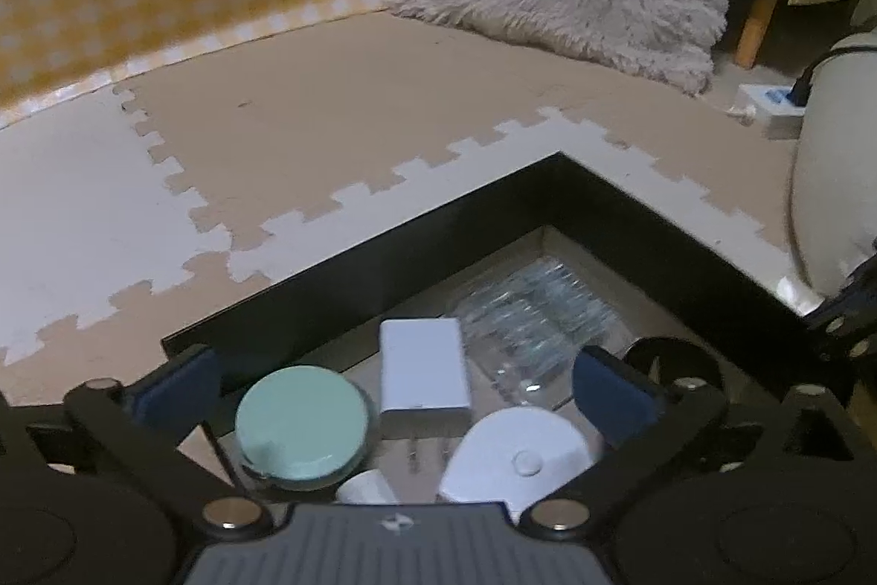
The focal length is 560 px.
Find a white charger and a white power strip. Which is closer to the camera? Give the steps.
White charger: at (424, 368), depth ≈ 21.7 cm
White power strip: at (762, 106), depth ≈ 43.0 cm
Comparison: 21.7 < 43.0
Answer: white charger
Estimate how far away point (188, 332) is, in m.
0.175
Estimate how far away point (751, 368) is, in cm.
20.0
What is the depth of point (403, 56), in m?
0.513
